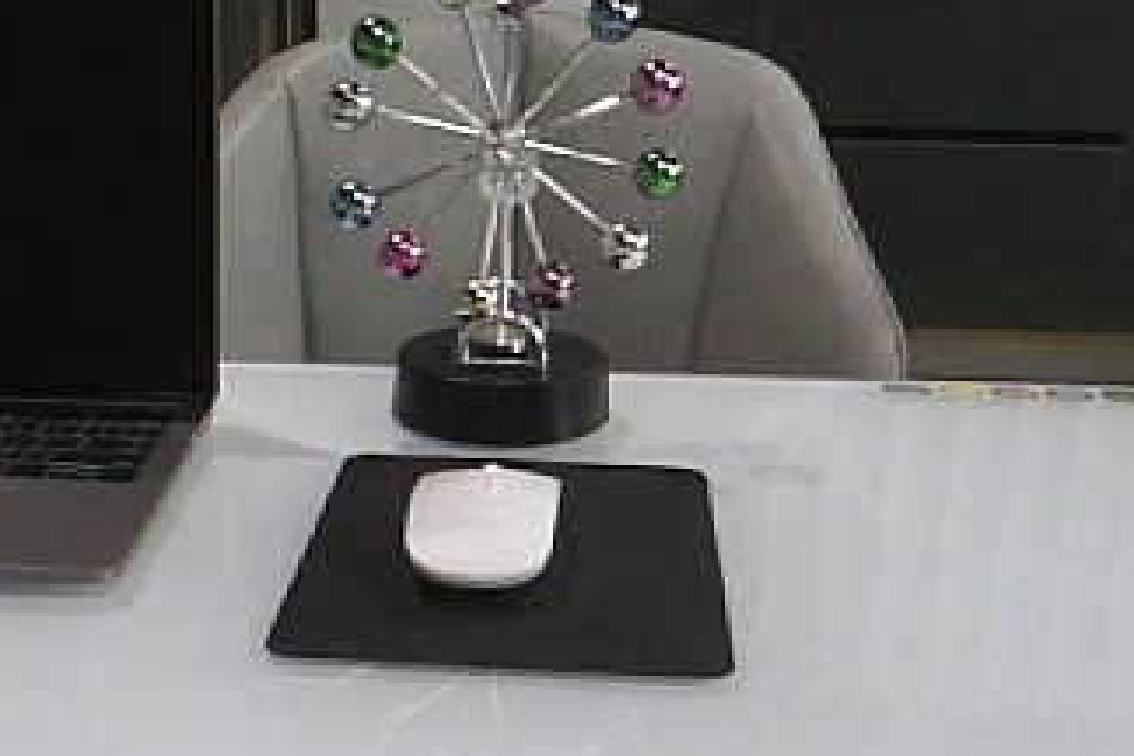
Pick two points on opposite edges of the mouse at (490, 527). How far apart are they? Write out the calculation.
Actual size ≈ 5.8 cm
Endpoints: (406, 513), (551, 538)
Apparent size = √((551 - 406)² + (538 - 513)²) = 147 px
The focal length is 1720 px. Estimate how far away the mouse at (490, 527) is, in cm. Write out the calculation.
Distance = focal length × actual size / apparent size = 1720 × 5.8 / 147 = 67.9 cm
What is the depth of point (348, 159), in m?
1.050
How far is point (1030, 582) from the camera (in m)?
0.670
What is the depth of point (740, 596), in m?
0.655
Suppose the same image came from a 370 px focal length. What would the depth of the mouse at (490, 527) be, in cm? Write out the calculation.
Distance = focal length × actual size / apparent size = 370 × 5.8 / 147 = 14.6 cm
